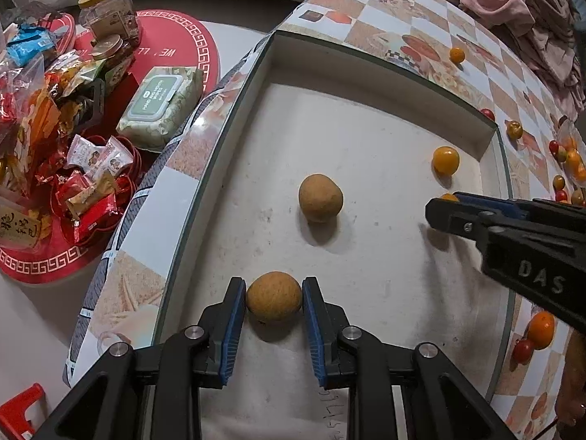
**For a two-finger grasp, how wide is the round tan-brown fruit @ (x=320, y=197)? A rough figure will do.**
Roughly 1 in.

**How far does the camera sit from the tray? A rough figure will do.**
The depth is 7 in.

**Depth reading at the round tan-brown fruit @ (x=320, y=197)? A rough figure will do.**
Maybe 5 in.

